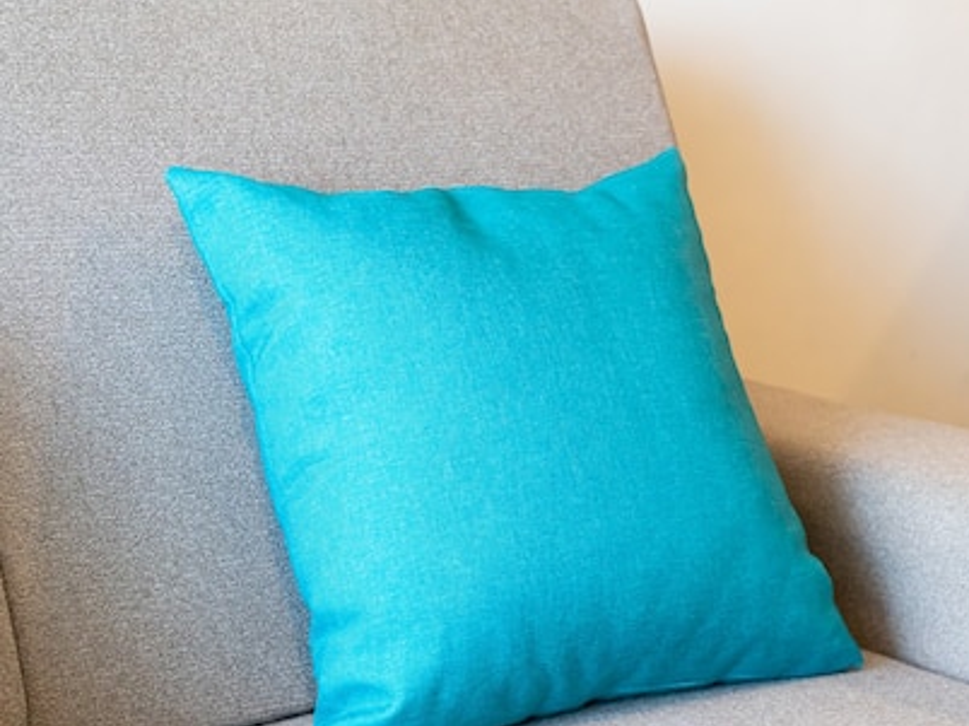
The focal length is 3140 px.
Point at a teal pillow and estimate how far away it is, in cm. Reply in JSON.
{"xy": [504, 454], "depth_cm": 212.1}
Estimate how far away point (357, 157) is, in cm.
229.2
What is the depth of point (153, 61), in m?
2.232
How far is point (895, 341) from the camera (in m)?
2.946
